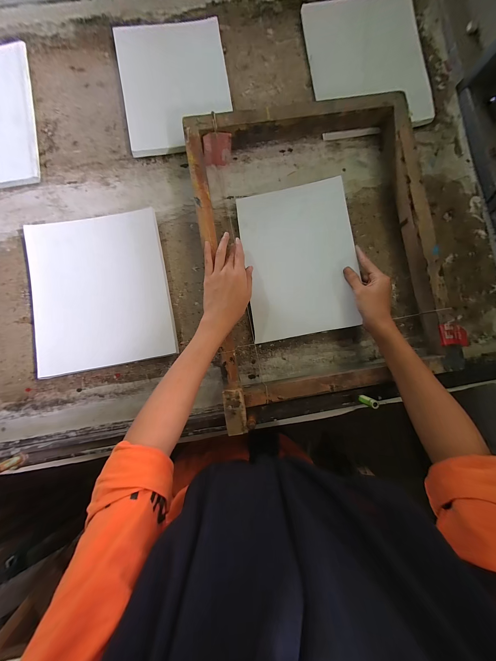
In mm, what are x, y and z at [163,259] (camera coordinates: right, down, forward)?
(-157, -132, 416)

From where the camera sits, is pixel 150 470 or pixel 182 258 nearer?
pixel 150 470

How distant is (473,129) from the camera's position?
0.67 meters

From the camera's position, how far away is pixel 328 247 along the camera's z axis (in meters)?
0.40

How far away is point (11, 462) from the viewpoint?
343 millimetres

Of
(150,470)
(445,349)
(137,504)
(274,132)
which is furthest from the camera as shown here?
(274,132)

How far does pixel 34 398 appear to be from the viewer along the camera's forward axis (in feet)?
1.32

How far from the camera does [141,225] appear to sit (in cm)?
40.4

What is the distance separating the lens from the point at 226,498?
0.22 metres

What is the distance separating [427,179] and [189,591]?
68.5 cm

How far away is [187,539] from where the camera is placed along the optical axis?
17.3 centimetres

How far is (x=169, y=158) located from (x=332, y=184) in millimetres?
317

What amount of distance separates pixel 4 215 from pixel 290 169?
0.56 metres

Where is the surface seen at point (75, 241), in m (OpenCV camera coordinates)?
(-0.304, -0.157, 0.396)

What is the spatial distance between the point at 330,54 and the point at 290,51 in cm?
8.1

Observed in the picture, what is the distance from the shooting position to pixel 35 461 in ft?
1.20

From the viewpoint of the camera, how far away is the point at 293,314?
0.41 meters

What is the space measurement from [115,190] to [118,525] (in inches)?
20.48

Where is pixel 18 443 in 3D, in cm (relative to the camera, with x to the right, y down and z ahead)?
(-40.2, 19.8, 39.3)

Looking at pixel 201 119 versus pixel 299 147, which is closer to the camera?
pixel 201 119

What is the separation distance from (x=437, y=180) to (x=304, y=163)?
27.1 centimetres

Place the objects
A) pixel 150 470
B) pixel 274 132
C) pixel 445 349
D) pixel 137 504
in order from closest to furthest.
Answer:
1. pixel 137 504
2. pixel 150 470
3. pixel 445 349
4. pixel 274 132
